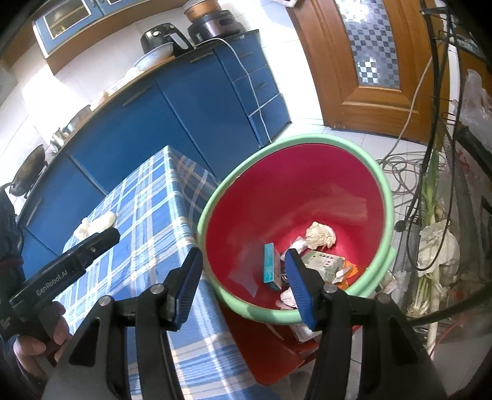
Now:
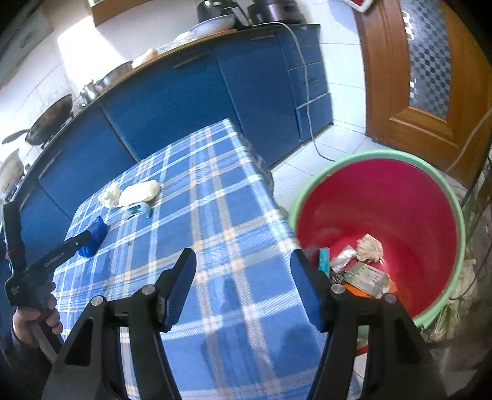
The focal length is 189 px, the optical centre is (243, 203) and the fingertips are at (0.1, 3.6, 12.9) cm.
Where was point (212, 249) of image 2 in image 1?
[140, 255]
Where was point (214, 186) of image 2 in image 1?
[147, 208]
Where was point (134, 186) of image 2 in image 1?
[98, 219]
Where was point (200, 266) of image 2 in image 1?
[133, 268]
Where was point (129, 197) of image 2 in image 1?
[94, 228]
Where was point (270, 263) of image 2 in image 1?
[171, 259]
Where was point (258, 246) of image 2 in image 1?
[165, 247]
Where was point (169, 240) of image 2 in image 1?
[119, 255]
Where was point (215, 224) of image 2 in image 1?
[143, 236]
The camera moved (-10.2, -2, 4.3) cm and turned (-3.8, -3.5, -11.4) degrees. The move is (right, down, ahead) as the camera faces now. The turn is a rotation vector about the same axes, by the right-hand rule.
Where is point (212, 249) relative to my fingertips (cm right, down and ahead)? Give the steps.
Same point in image 1: (140, 255)
Lens distortion: too large to triangulate
Estimated depth ≈ 19.0 cm
Right of the camera ≈ -3.3 cm
Down from the camera ≈ 4.7 cm
Offset = (right, down, depth) - fingertips = (-3.3, 4.7, 19.0) - (0.1, 3.6, 12.9) = (-3.4, 1.1, 6.1) cm
If I closed now, would that point be between the fingertips? no
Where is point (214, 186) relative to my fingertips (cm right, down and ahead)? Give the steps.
Same point in image 1: (147, 208)
Lens distortion: too large to triangulate
Estimated depth ≈ 25.7 cm
Right of the camera ≈ -4.1 cm
Down from the camera ≈ -2.3 cm
Offset = (right, down, depth) - fingertips = (-4.1, -2.3, 25.7) - (0.1, 3.6, 12.9) = (-4.2, -5.9, 12.8) cm
If I closed now, would that point be between the fingertips? no
